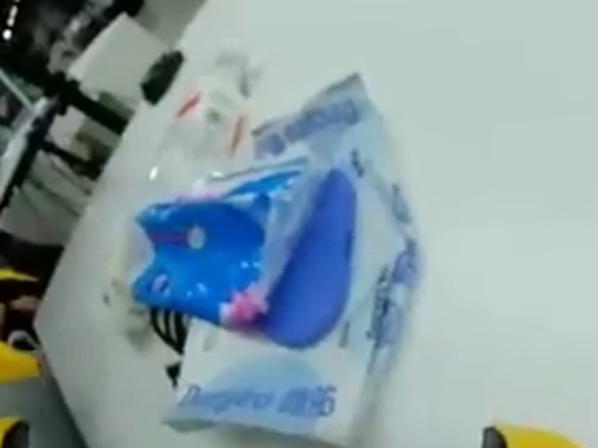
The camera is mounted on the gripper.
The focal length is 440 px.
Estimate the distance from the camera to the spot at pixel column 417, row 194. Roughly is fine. About 230 millimetres.
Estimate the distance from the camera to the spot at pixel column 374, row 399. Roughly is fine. About 192 millimetres.
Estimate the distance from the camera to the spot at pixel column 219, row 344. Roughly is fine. About 231 millimetres.
